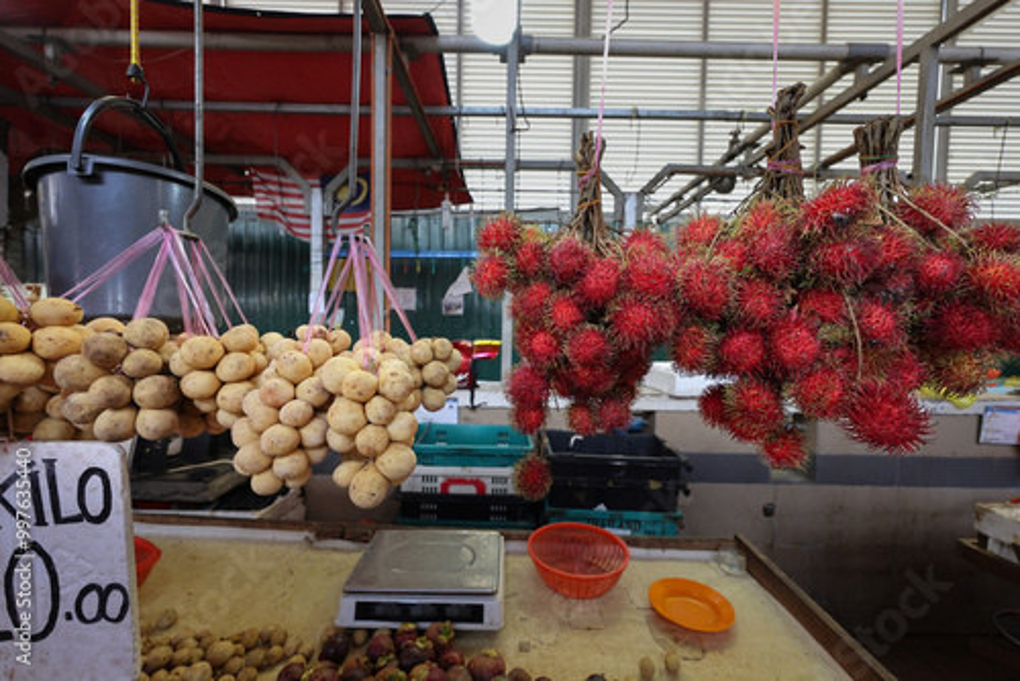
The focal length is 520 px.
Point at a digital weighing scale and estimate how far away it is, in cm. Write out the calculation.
Pixel: (427, 580)
Endpoints: (343, 590), (502, 571)
Span in pixels = sqrt((502 - 343)^2 + (590 - 571)^2) = 160 px
Actual span: about 23.5 cm
Depth = focal length * actual span / span in pixels = 520 * 23.5 / 160 = 76.4 cm
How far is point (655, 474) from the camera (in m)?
1.12
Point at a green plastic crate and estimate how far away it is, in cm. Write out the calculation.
Pixel: (621, 520)
Endpoints: (545, 512), (682, 525)
Span in pixels = sqrt((682 - 545)^2 + (525 - 512)^2) = 138 px
Actual span: about 30.2 cm
Depth = focal length * actual span / span in pixels = 520 * 30.2 / 138 = 113.8 cm
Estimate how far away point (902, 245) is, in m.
0.51
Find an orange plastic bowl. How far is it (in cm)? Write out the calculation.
Pixel: (578, 559)
Endpoints: (529, 547), (625, 567)
Span in pixels = sqrt((625 - 529)^2 + (567 - 547)^2) = 98 px
Actual span: about 17.6 cm
Depth = focal length * actual span / span in pixels = 520 * 17.6 / 98 = 93.4 cm
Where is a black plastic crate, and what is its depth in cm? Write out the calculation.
Pixel: (468, 510)
Endpoints: (400, 506), (539, 514)
Span in pixels = sqrt((539 - 400)^2 + (514 - 506)^2) = 139 px
Actual span: about 32.3 cm
Depth = focal length * actual span / span in pixels = 520 * 32.3 / 139 = 120.8 cm
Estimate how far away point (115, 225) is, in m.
0.55
